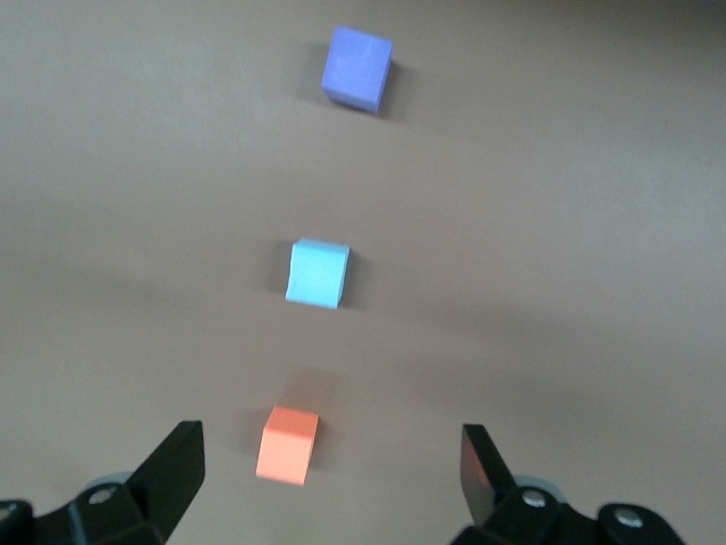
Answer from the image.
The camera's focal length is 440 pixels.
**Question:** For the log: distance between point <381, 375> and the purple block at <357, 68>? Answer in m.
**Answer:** About 0.362 m apart.

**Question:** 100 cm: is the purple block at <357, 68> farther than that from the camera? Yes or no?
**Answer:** No.

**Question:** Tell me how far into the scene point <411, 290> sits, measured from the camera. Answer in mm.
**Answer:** Point <411, 290> sits about 545 mm away.

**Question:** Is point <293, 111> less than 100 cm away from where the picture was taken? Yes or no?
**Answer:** Yes.

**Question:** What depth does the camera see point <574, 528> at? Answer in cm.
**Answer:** It's roughly 10.1 cm from the lens.

